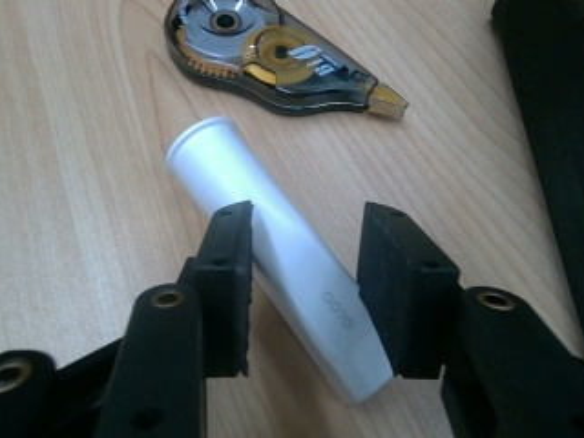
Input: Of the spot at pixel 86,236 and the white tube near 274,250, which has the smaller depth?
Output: the white tube near 274,250
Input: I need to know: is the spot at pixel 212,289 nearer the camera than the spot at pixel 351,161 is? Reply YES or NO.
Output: YES
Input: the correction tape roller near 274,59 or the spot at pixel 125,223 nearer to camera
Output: the spot at pixel 125,223
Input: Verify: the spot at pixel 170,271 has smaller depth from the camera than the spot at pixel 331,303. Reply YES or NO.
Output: NO
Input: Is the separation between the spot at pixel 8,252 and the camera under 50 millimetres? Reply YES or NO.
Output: NO
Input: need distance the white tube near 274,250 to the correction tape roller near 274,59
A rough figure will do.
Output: 89 millimetres
